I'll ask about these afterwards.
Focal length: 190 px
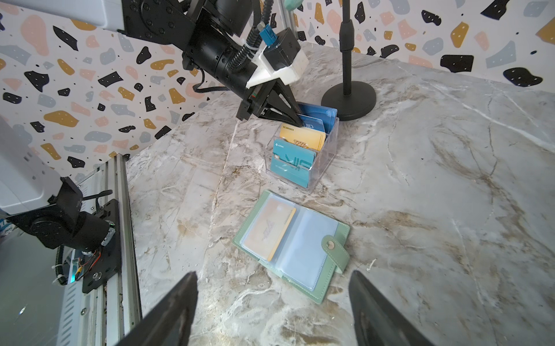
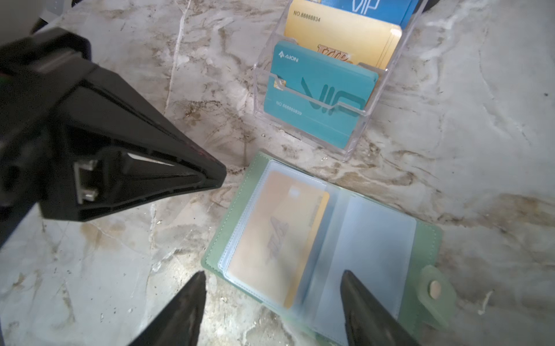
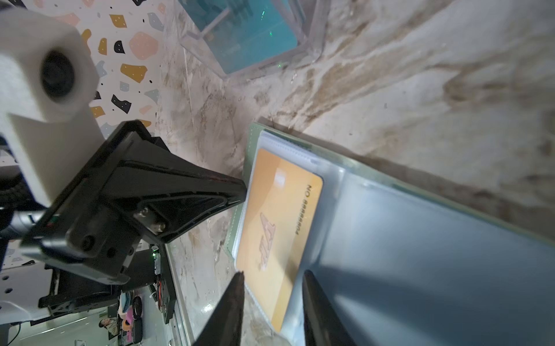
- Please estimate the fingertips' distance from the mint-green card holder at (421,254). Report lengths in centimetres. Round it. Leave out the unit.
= 6
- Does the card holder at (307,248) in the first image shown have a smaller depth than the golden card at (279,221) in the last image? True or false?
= False
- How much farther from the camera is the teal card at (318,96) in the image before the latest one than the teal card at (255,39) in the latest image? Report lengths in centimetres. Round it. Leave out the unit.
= 5
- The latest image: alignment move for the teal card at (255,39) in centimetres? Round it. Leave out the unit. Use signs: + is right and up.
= (-1, 10)
